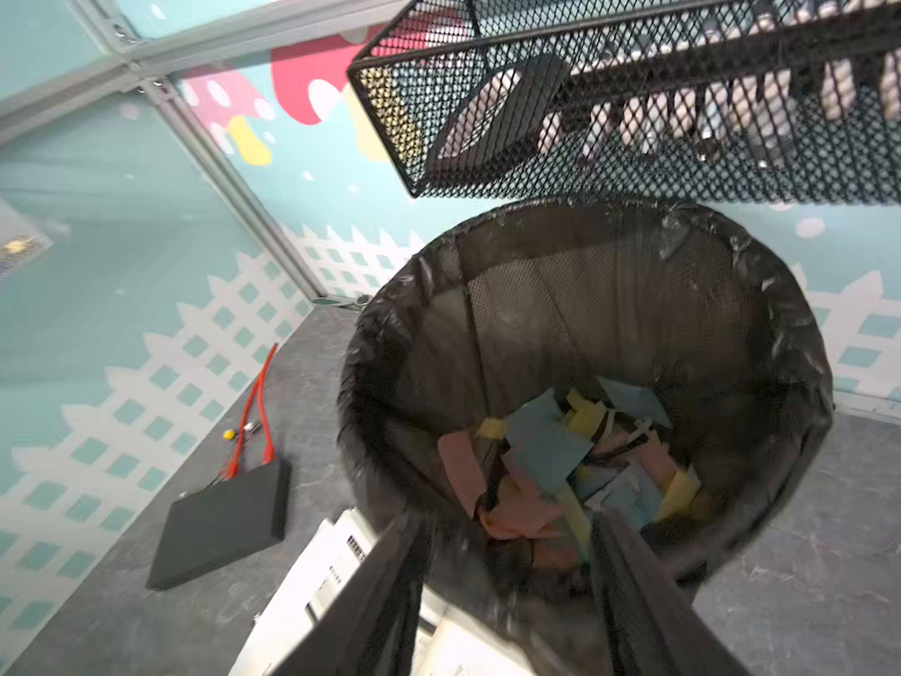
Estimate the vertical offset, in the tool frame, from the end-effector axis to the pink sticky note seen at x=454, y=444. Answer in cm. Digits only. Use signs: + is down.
15.8
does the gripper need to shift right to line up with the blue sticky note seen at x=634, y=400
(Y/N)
Y.
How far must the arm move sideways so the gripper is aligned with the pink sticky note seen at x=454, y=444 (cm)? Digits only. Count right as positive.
-5.2
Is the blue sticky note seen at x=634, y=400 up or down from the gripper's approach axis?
down
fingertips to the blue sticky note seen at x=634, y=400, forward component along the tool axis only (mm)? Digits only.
277
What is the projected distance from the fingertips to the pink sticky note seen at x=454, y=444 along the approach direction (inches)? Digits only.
8.1
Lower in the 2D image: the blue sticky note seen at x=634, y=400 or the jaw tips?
The jaw tips.
